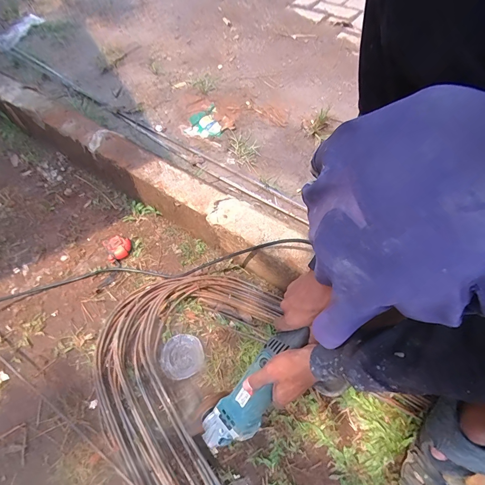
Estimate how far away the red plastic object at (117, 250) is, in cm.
79.0
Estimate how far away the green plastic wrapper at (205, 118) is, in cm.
102.4
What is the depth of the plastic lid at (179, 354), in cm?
65.8
